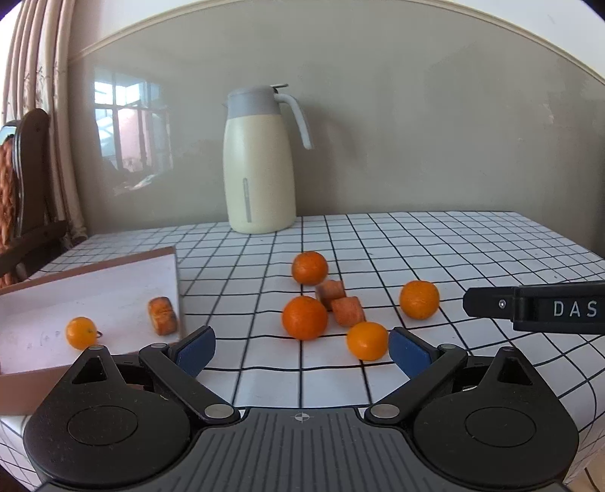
The surface at (172, 333) and the surface at (91, 352): which is further from the camera?
surface at (172, 333)

The surface at (359, 376) and the surface at (277, 25): which is further from the camera?
surface at (277, 25)

The surface at (399, 382) and the surface at (175, 324): which is further from the camera?
surface at (175, 324)

Tell me the distance between the camera and the surface at (251, 343). (Unit: centimetres) Leave out the unit.
23.8

Determine the distance from the surface at (175, 324) to the surface at (359, 376). (Unit: centimetres) Leave out the unit.
16.7

Compute the norm of the vector from the surface at (172, 333) to the surface at (399, 382). (Unit: centimetres) Leave out the unit.
20.3

